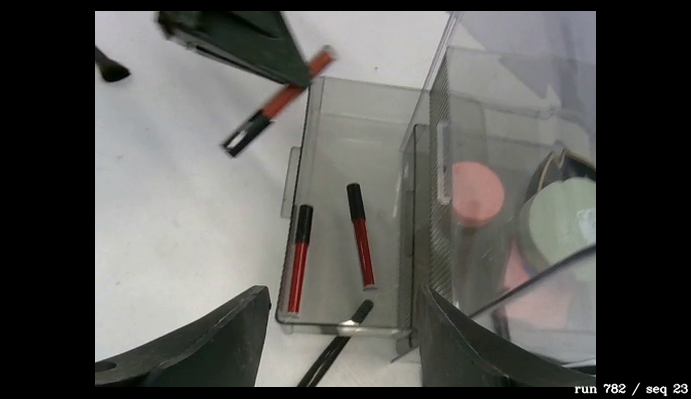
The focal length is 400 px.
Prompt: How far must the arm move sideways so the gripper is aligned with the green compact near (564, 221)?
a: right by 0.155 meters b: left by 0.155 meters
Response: a: right by 0.155 meters

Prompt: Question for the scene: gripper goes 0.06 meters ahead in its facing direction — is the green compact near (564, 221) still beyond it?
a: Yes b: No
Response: a: Yes

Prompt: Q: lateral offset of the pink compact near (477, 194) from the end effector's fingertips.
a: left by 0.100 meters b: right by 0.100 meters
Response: b: right by 0.100 meters

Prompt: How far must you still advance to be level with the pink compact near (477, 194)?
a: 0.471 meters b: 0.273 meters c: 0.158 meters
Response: c: 0.158 meters

